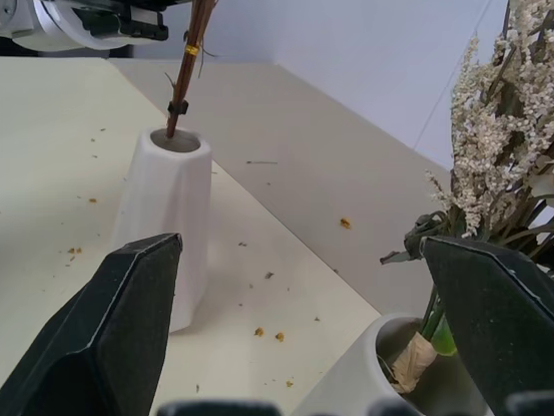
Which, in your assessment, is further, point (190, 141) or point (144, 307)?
point (190, 141)

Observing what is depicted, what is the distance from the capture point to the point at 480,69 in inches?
6.56

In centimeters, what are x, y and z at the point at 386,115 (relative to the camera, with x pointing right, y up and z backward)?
(19.8, 16.7, -71.6)

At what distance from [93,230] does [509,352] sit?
0.353 meters

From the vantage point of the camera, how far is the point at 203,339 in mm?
302

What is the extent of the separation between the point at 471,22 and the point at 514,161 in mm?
559

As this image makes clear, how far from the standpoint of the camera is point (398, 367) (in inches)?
7.20

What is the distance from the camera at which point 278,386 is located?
0.288m

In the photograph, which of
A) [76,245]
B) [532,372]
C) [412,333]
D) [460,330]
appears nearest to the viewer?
[532,372]

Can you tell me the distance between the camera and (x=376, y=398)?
6.37 inches

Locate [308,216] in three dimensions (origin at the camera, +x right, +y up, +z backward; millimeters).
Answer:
(37, -9, -471)

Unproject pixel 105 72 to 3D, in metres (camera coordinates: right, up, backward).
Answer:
(-0.280, 0.221, -0.640)

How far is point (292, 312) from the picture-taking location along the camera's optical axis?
1.145 ft

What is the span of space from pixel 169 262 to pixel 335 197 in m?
0.438

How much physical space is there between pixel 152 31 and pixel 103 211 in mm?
204

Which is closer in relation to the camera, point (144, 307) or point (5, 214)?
point (144, 307)

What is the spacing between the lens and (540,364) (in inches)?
2.58

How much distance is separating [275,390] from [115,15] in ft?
0.864

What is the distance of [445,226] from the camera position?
175 millimetres

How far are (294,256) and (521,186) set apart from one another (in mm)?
286

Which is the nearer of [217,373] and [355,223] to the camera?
[217,373]

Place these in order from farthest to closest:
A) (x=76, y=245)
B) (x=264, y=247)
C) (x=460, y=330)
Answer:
(x=264, y=247)
(x=76, y=245)
(x=460, y=330)

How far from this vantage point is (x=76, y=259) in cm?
32.6
